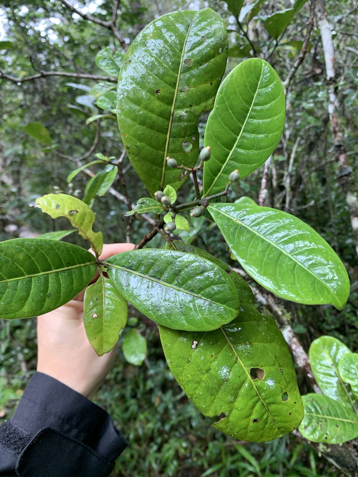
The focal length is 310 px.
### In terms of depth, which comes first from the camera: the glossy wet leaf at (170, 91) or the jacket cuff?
Pretty sure it's the glossy wet leaf.

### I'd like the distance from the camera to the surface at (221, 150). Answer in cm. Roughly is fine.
Estimated at 22 centimeters.

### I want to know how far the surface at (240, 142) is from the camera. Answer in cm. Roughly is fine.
22 centimeters or so.

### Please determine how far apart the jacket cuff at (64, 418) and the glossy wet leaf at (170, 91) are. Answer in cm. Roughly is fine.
Straight line: 32 centimeters.

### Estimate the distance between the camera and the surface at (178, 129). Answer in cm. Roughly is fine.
Estimated at 23 centimeters.

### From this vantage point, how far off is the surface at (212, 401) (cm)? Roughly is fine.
Around 22 centimeters.

